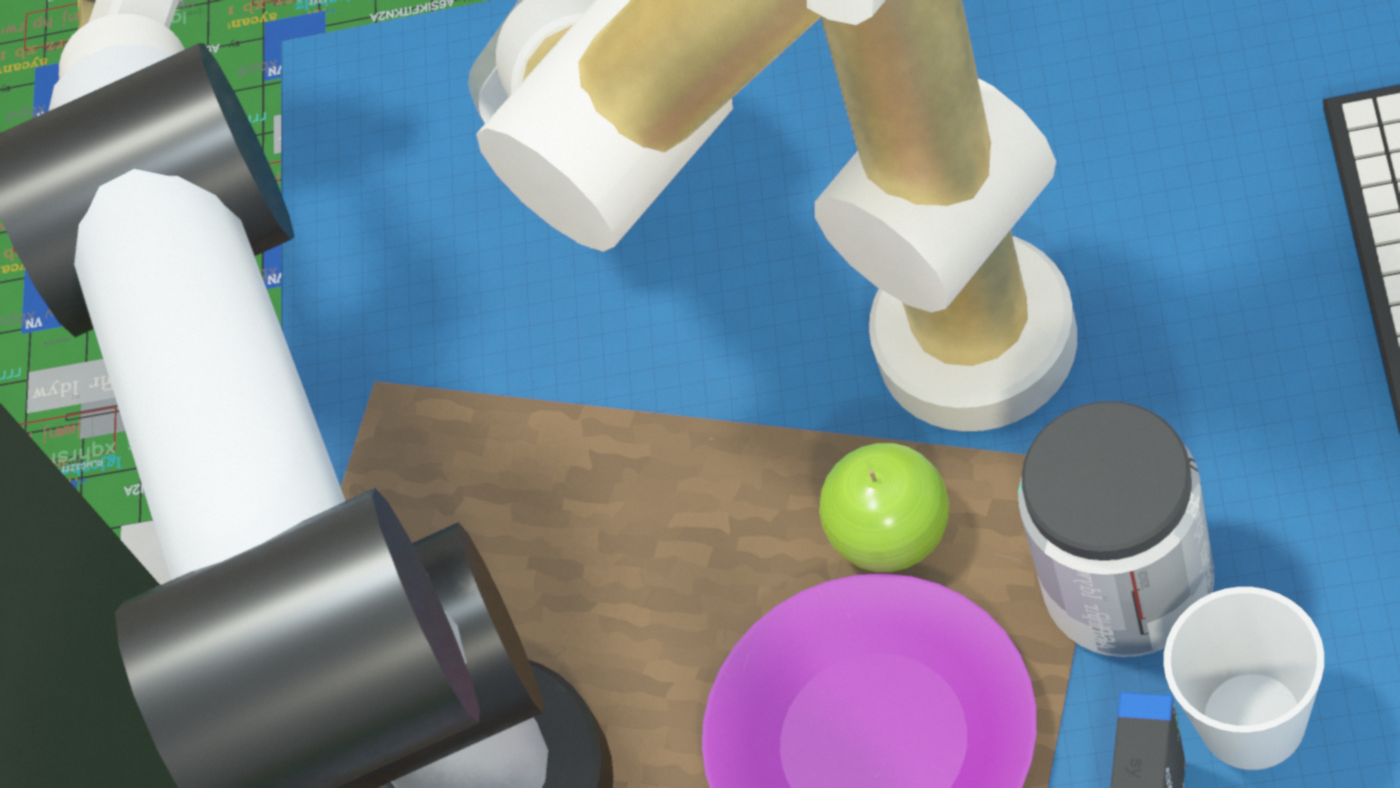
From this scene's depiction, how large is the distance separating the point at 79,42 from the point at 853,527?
46.1cm

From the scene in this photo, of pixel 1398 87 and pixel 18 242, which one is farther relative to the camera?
pixel 1398 87

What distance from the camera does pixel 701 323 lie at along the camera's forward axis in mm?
1670

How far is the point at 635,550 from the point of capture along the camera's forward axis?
5.271ft

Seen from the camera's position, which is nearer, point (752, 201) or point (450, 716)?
point (450, 716)

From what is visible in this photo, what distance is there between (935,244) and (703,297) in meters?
0.264

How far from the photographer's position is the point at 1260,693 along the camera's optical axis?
4.876 ft

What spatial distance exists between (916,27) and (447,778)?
435 millimetres

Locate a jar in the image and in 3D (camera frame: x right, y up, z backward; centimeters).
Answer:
(1115, 526), at (20.0, -6.4, -141.2)

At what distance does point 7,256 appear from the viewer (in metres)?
2.835

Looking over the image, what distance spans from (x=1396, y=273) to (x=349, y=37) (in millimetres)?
663

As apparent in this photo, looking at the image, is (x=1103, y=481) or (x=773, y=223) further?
(x=773, y=223)

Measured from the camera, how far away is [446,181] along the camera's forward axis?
5.766 feet

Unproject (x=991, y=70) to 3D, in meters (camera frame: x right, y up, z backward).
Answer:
(0.170, 0.189, -1.711)

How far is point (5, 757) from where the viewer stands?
2.110 metres

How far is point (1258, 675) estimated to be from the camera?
149.1 centimetres

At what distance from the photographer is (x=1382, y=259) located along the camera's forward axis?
1576 mm

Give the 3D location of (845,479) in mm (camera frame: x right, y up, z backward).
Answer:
(76, -45, -1531)
